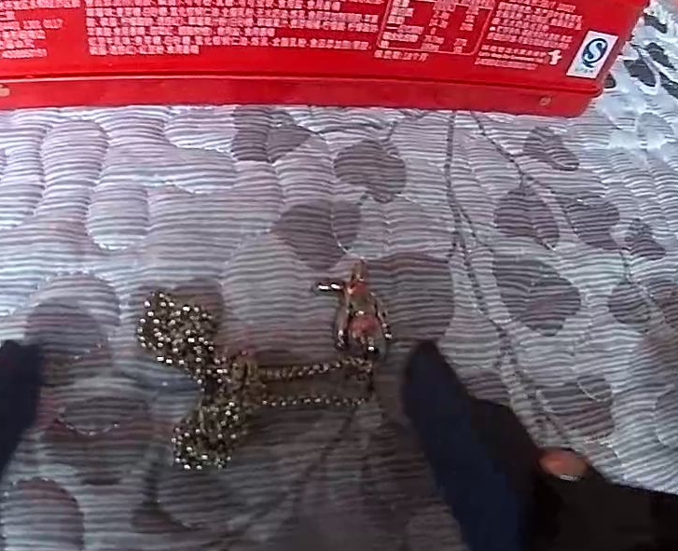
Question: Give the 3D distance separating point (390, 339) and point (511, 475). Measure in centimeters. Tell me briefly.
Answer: distance from point (390, 339) to point (511, 475) is roughly 5.9 centimeters

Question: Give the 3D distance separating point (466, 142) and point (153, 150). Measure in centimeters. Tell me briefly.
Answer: distance from point (466, 142) to point (153, 150) is roughly 10.0 centimeters

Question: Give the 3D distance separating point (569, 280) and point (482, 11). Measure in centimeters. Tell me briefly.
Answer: distance from point (569, 280) to point (482, 11) is roughly 8.2 centimeters

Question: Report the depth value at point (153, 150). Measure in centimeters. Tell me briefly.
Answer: Measured from the camera, point (153, 150) is 15.1 centimeters away.

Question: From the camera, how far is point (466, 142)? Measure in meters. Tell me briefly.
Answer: The camera is separated from point (466, 142) by 0.183 meters.

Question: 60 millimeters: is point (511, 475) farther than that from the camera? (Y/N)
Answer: Y

